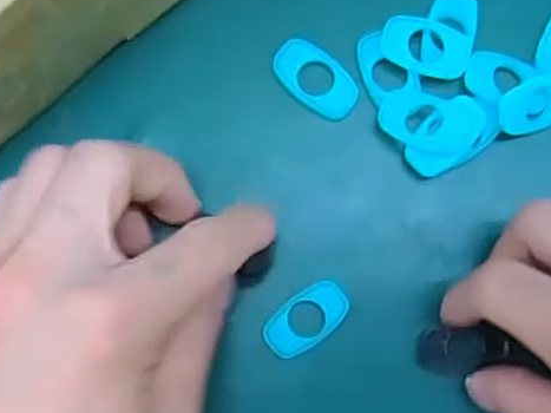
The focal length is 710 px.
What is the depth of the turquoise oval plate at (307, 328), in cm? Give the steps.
Opposite edges: (270, 349), (343, 290)
Actual span ~ 3.4 cm
Apparent span = sqrt((343 - 270)**2 + (349 - 290)**2) = 94 px
Depth = focal length * actual span / apparent span = 710 * 3.4 / 94 = 25.7 cm
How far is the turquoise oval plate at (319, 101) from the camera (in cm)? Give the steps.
Opposite edges: (278, 49), (352, 110)
Actual span ~ 3.5 cm
Apparent span = sqrt((352 - 278)**2 + (110 - 49)**2) = 96 px
Depth = focal length * actual span / apparent span = 710 * 3.5 / 96 = 25.9 cm
